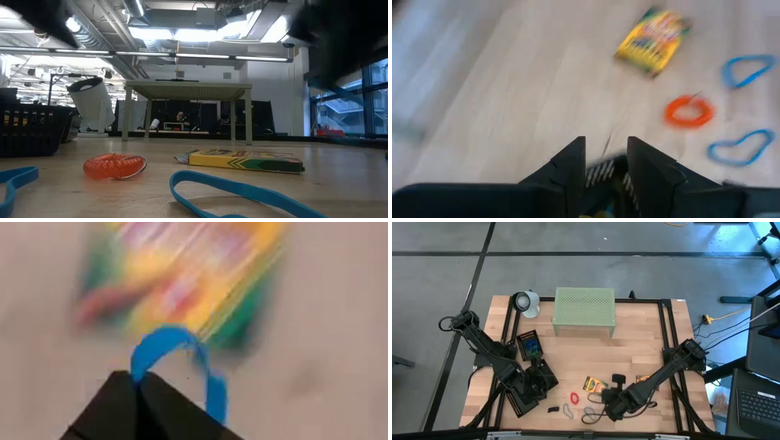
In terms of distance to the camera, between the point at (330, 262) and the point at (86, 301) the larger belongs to the point at (330, 262).
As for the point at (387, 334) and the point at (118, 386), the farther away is the point at (387, 334).
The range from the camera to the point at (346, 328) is 213 millimetres.
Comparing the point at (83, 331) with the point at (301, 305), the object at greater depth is the point at (301, 305).
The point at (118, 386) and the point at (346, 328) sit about 143 millimetres from each other.
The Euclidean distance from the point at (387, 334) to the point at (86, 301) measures 132 millimetres.
